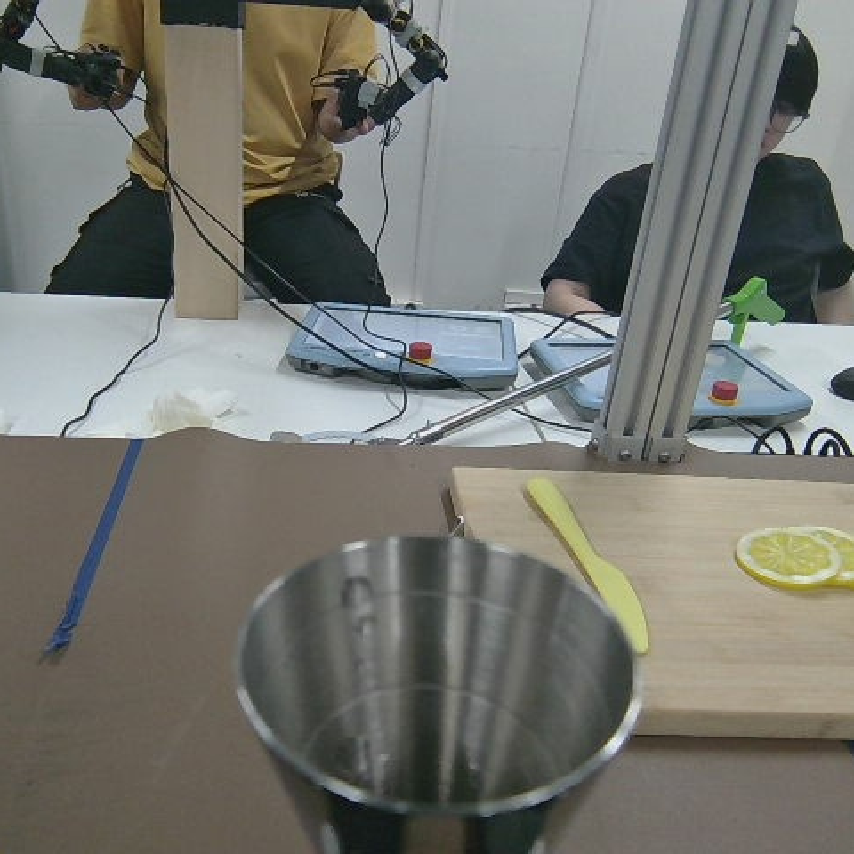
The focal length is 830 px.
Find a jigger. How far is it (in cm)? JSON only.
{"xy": [436, 712], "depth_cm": 22.9}
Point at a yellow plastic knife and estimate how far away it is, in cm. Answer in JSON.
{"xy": [607, 579], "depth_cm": 48.1}
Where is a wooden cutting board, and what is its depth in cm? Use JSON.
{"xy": [749, 657], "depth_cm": 43.4}
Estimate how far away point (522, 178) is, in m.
2.461
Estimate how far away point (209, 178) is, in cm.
114.9
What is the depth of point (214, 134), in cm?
112.5
